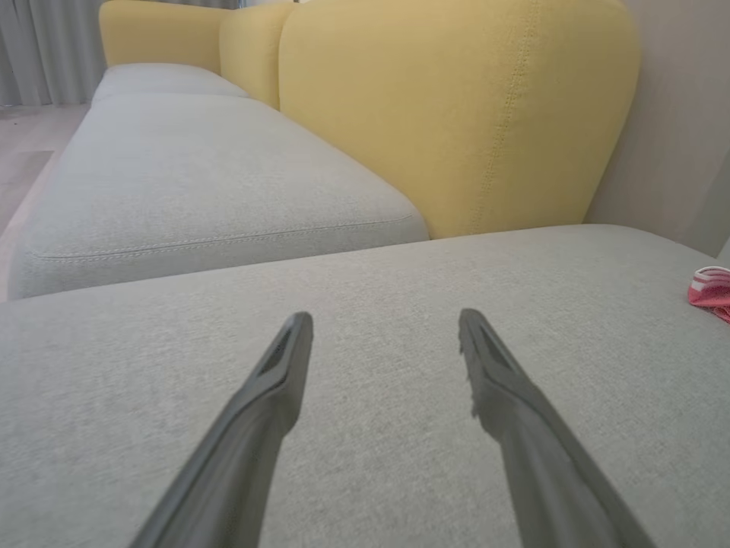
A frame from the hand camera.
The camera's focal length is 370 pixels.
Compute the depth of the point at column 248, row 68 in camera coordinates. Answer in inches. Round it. It's roughly 65 in from the lens.
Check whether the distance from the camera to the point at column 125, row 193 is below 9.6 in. no
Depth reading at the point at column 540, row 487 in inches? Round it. It's 2 in away.
